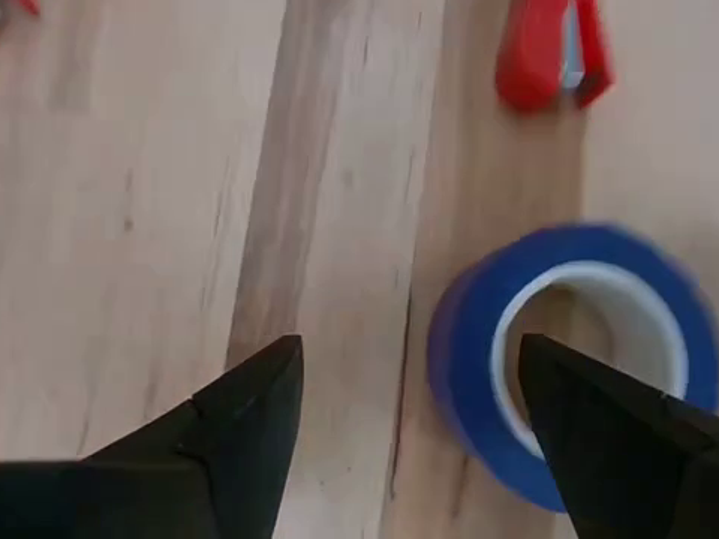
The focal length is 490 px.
**Question:** What's the length of the vector from the spot at pixel [605, 295] to the spot at pixel [569, 110]?
[1] 90 mm
[2] 55 mm
**Answer:** [2]

**Question:** Could you figure out which of the spot at pixel [74, 63] and the spot at pixel [505, 421] is farther away?
[1] the spot at pixel [505, 421]
[2] the spot at pixel [74, 63]
**Answer:** [2]

**Question:** I need to know which of the spot at pixel [605, 295] and the spot at pixel [637, 413] is farther from the camera.
[1] the spot at pixel [605, 295]
[2] the spot at pixel [637, 413]
**Answer:** [1]

**Question:** distance camera the spot at pixel [522, 132]
[1] 78 mm
[2] 234 mm
[3] 45 mm
[4] 135 mm
**Answer:** [4]

**Question:** Estimate the camera's range to the spot at pixel [569, 110].
[1] 68 mm
[2] 136 mm
**Answer:** [2]

**Question:** What's the camera depth reading for the spot at pixel [421, 285]?
[1] 129 mm
[2] 69 mm
**Answer:** [1]

